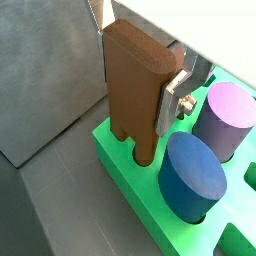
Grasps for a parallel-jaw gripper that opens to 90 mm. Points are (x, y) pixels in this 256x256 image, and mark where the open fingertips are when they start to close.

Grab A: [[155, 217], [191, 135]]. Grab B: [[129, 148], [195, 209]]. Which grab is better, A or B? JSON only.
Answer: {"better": "A", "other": "finger_hits_object"}

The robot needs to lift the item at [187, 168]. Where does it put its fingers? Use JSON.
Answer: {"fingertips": [[154, 151], [226, 214]]}

